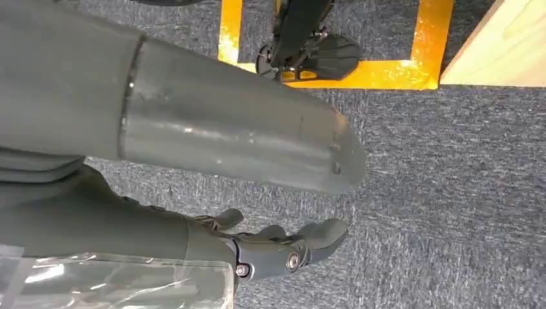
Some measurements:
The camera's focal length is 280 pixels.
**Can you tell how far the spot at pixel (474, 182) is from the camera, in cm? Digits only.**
54.7

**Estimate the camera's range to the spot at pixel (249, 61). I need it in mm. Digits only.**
728

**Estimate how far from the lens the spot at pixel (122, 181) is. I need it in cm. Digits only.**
91.7

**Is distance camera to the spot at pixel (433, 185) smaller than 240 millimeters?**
No.

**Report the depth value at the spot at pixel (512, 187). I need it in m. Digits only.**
0.525

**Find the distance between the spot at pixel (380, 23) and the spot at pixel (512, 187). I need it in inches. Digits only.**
16.5

